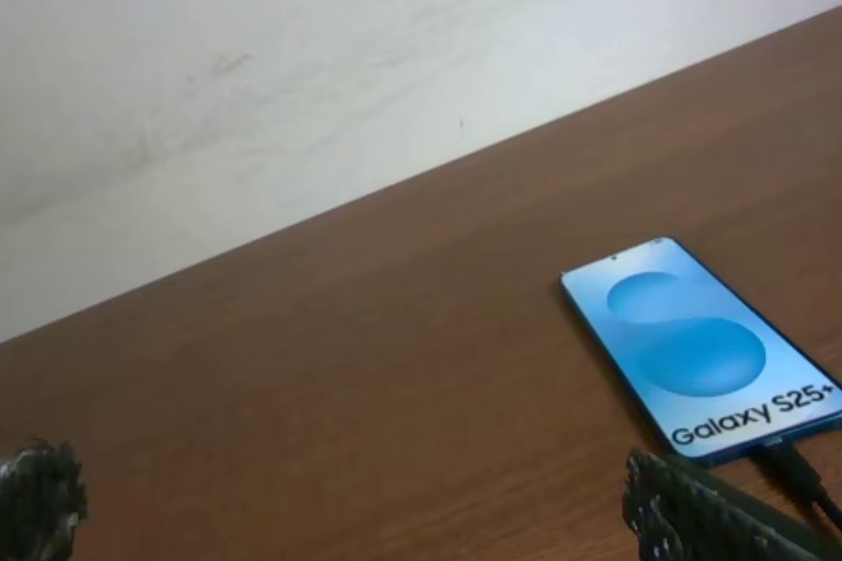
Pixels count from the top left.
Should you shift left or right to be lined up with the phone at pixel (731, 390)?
right
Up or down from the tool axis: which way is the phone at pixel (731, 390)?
Go down.
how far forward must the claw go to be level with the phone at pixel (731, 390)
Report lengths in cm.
15.2 centimetres in the pointing direction.
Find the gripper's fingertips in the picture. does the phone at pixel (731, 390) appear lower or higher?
In the picture, the phone at pixel (731, 390) appears higher than the gripper's fingertips.
